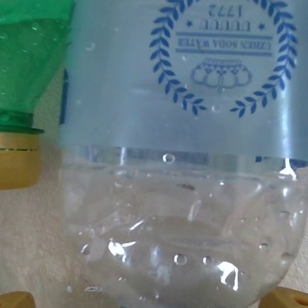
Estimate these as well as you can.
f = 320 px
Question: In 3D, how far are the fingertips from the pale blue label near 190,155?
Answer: Approximately 2.0 in.

